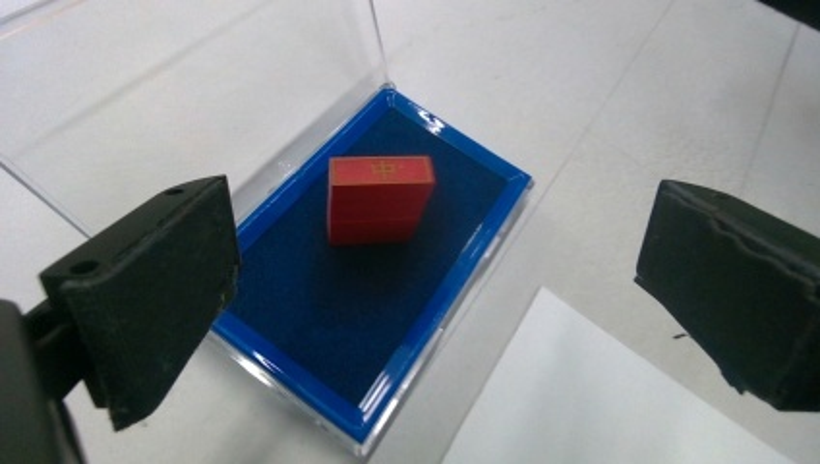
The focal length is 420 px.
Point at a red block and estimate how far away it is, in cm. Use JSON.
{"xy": [381, 200], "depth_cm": 13.7}
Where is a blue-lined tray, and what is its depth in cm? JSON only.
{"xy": [292, 319], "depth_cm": 14.7}
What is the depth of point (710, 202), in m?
0.076
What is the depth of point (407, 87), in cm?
22.7
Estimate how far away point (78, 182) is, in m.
0.170
